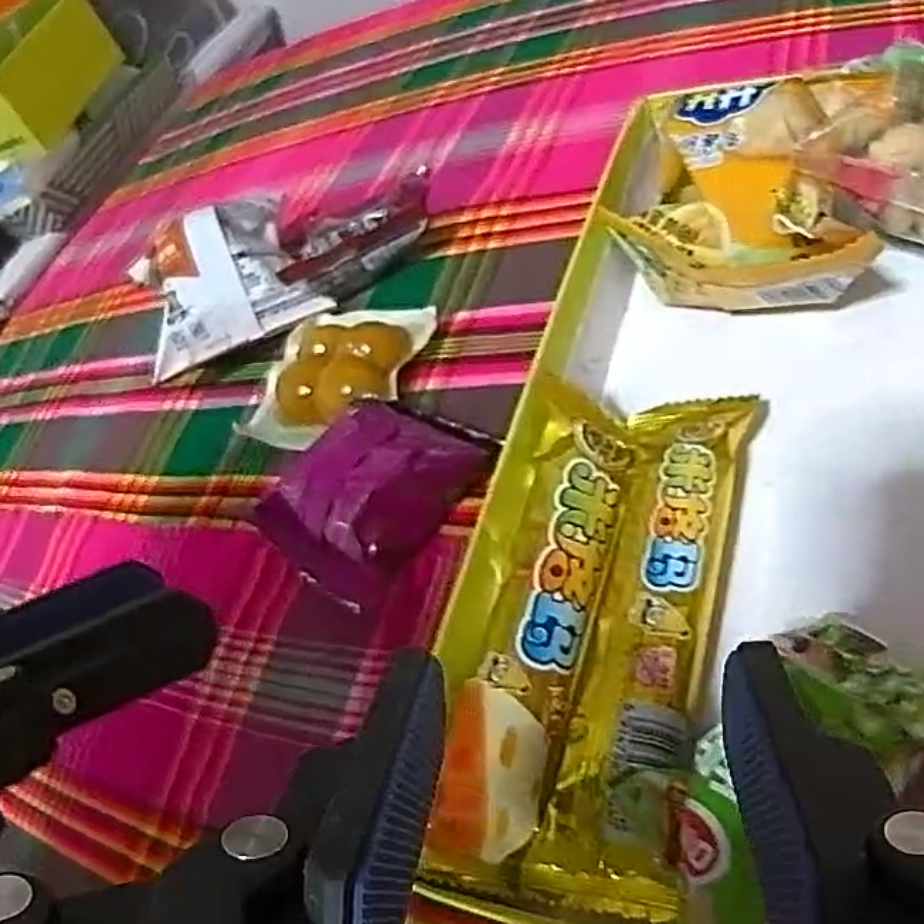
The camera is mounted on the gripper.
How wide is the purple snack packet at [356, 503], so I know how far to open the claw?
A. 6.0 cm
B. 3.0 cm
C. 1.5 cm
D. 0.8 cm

A

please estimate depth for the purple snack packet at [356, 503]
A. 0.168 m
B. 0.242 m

B

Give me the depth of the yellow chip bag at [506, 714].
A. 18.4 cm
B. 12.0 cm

A

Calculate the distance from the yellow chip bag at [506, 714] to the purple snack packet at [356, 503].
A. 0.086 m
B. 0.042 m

A

